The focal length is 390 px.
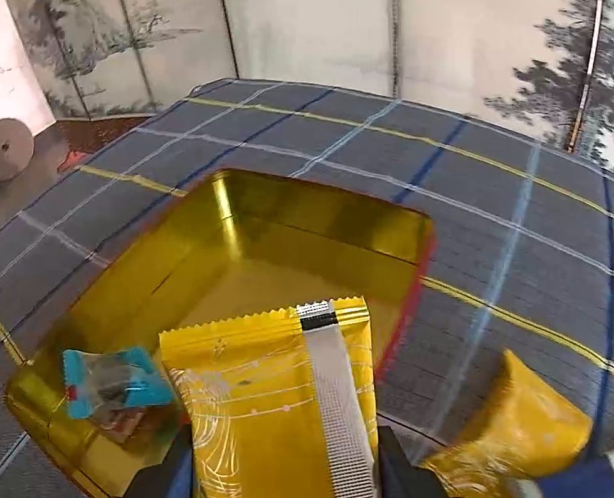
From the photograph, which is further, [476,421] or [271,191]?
[271,191]

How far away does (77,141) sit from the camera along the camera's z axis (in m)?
1.880

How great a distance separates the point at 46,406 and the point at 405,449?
0.220 m

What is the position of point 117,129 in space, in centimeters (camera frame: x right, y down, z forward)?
(-88.4, -61.9, 164.6)

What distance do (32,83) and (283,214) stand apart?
3.052 meters

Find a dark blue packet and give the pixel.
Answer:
[599, 493]

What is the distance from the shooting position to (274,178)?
28.8 cm

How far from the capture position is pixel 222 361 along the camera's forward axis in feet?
0.379

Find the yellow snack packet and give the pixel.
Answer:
(280, 449)

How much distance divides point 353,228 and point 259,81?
0.474 m

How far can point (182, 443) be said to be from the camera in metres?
0.093

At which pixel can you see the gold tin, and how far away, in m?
[192, 286], 0.274 m

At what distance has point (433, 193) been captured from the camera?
13.69 inches

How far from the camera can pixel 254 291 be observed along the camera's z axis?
10.45 inches

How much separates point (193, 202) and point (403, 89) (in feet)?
2.911

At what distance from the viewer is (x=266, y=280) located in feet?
0.894

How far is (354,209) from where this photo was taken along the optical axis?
0.270 metres

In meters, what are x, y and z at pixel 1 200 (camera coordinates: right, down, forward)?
(-1.959, -0.440, 1.941)

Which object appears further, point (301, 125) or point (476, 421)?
point (301, 125)

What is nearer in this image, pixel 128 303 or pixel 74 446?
pixel 74 446

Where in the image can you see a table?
(574, 274)
